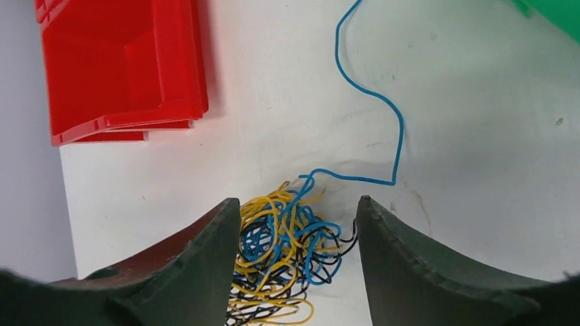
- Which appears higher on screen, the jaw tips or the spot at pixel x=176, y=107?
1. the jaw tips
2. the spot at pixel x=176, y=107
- 2.
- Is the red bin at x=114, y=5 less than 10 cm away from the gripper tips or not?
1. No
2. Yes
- 1.
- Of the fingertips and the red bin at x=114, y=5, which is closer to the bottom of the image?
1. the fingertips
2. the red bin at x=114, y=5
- 1.
